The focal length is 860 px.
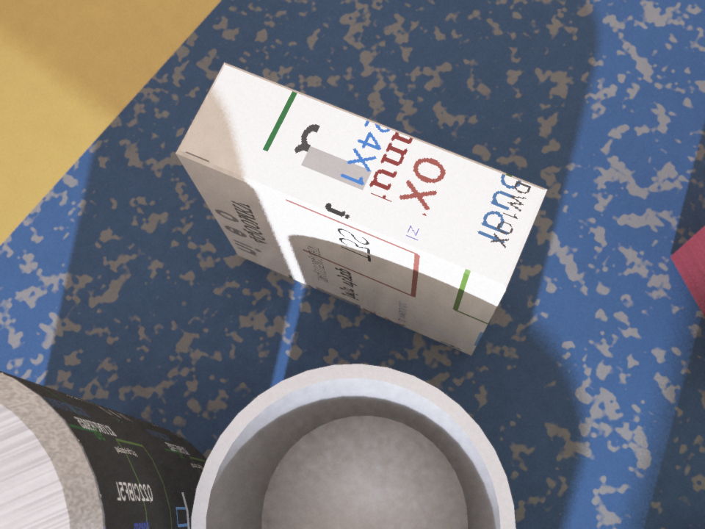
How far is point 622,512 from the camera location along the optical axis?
0.813ft

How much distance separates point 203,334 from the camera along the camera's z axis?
0.878 feet

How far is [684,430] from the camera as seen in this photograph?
25.3cm

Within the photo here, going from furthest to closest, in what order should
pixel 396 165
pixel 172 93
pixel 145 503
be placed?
pixel 172 93, pixel 396 165, pixel 145 503

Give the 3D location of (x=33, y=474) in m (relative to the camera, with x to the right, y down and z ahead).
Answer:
(-0.051, 0.034, 0.138)

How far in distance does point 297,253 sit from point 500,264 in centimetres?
6.9

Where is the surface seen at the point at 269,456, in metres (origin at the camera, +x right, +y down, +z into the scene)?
(-0.022, 0.051, 0.230)

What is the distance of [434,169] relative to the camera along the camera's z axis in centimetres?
19.0

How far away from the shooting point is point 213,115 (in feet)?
0.642

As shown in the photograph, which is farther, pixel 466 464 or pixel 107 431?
pixel 466 464

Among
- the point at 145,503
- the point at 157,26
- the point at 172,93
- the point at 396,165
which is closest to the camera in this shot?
the point at 145,503

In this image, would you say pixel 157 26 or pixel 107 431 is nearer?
pixel 107 431

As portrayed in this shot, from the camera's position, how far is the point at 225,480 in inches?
7.37

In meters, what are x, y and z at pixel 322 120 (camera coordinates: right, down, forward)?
(-0.007, -0.032, 0.194)

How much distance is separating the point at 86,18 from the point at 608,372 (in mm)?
1286

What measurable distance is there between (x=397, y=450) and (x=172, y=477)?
0.079m

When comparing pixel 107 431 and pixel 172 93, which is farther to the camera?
pixel 172 93

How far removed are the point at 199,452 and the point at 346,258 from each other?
0.080m

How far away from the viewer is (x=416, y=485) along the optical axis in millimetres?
249

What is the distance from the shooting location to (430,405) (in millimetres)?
184

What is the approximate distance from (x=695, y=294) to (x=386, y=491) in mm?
111

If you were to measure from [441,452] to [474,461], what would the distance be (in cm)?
6.2

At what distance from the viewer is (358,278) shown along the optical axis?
0.231 meters
